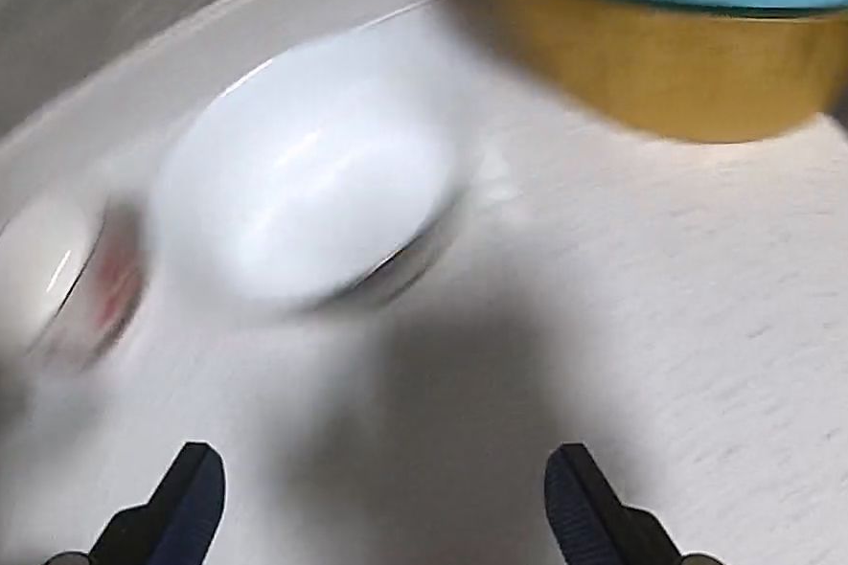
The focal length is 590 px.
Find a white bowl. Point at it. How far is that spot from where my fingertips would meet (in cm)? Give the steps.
Where the fingertips would meet: at (385, 462), depth ~ 12.9 cm
White bowl: at (329, 157), depth ~ 34.5 cm
Forward = object depth - fingertip depth = 34.5 - 12.9 = 21.6 cm
Right of the fingertips ~ -3.2 cm
Down from the fingertips ~ -12.2 cm
Straight-line distance = sqrt(forward**2 + right**2 + down**2) = sqrt(21.6**2 + (-3.2)**2 + (-12.2)**2) = 25.0 cm
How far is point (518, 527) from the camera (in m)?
0.215
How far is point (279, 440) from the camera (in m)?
0.270
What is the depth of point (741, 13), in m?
0.159
